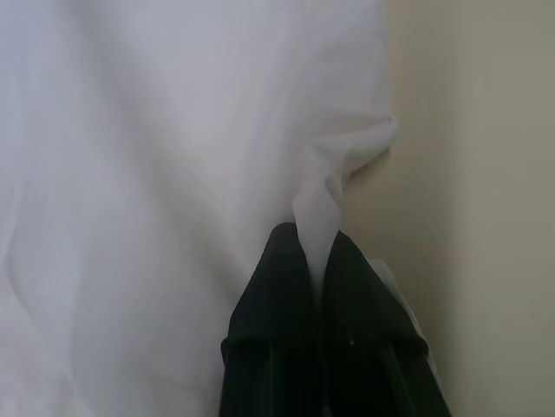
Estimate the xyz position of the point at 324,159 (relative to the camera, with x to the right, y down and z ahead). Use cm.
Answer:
(1.2, -1.3, 9.0)

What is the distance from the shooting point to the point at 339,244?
0.07 metres

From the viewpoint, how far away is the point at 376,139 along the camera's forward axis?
0.314 feet

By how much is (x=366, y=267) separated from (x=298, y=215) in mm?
19

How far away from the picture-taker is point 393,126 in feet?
0.32

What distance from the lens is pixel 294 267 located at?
6.6cm

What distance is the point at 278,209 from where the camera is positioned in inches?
3.49

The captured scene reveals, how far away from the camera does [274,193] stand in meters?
0.09

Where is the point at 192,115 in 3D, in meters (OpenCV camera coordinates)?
(-0.025, -0.028, 0.103)

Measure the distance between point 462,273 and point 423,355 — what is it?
0.04 m

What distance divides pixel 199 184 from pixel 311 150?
0.107ft

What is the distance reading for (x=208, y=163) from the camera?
99 millimetres

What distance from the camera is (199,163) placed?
0.325 ft
